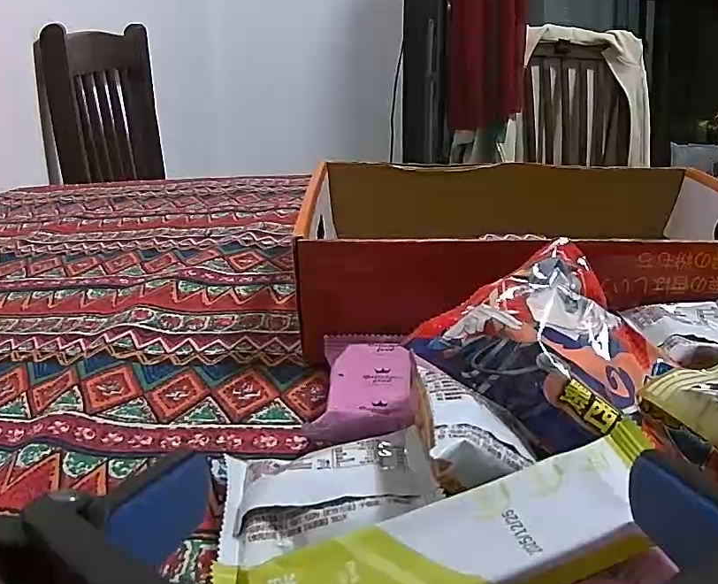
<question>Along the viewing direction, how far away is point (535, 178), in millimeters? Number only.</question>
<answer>534</answer>
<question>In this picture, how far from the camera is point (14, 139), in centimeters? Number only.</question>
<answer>84.3</answer>
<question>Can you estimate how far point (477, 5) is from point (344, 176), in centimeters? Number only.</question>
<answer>122.6</answer>
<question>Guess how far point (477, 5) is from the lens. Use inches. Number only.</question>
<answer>60.8</answer>
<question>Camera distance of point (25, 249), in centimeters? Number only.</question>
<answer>56.4</answer>
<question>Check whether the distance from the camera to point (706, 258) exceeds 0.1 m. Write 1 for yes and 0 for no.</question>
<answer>1</answer>
